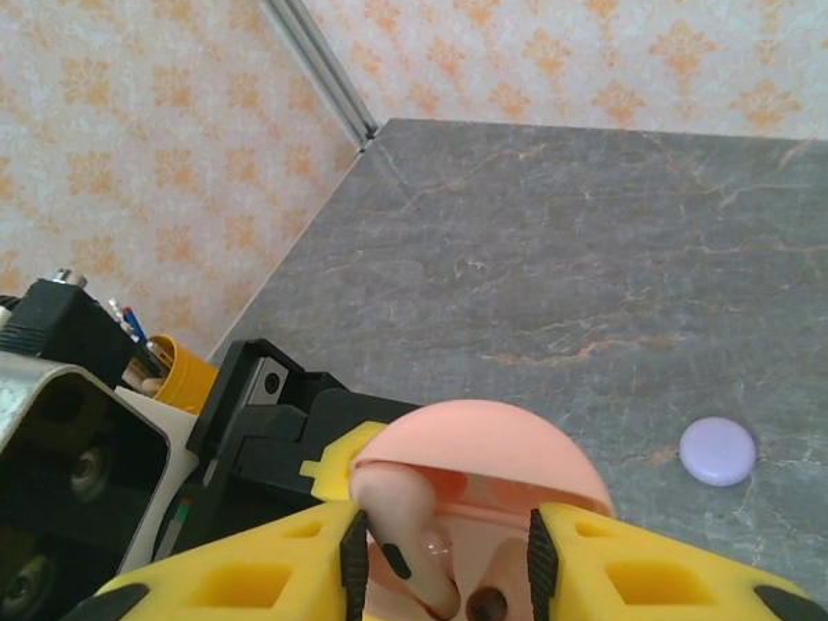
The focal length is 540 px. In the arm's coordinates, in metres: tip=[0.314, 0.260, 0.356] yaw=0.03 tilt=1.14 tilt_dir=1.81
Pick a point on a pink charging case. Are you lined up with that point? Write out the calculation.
Pink charging case: pixel (477, 439)
Going straight down, the gripper lands at: (473, 542)
Offset right in the picture ~ 0.007 m
Offset up in the picture ~ 0.014 m
Picture right, in the arm's axes = (cos(yaw), sin(yaw)) = (cos(0.03), sin(0.03)) = (1.000, 0.030)
Picture up, in the arm's axes = (-sin(yaw), cos(yaw)) = (-0.030, 1.000)
Move = offset right * picture right + offset up * picture up = 0.007 * (1.000, 0.030) + 0.014 * (-0.030, 1.000) = (0.007, 0.014) m
Target = tip + move = (0.314, 0.260) + (0.007, 0.014) = (0.321, 0.274) m
Distance to move = sqrt(0.007**2 + 0.014**2) = 0.016 m
Lined up (within 0.02 m)? 0.016 < 0.02, so yes
